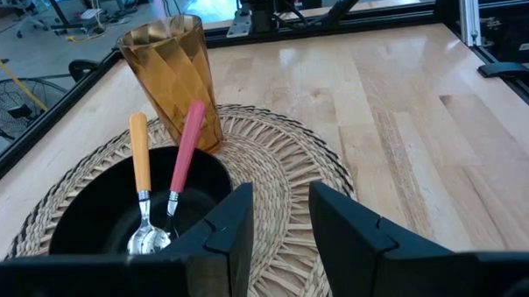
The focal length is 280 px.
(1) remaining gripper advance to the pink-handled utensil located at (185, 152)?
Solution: 167 mm.
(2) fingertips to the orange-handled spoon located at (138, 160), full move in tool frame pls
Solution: Left 126 mm; down 60 mm; forward 166 mm.
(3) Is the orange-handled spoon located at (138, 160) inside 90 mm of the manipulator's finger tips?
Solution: No.
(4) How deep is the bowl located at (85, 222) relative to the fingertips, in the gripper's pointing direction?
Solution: 130 mm.
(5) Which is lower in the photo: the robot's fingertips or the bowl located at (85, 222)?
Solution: The bowl located at (85, 222).
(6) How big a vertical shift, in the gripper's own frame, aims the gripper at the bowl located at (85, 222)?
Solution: Down 109 mm.
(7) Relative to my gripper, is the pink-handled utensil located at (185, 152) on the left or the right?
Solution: Left.
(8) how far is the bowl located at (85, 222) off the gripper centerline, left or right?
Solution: Left 171 mm.
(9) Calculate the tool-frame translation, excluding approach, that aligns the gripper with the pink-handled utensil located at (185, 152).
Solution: Left 78 mm; down 51 mm.
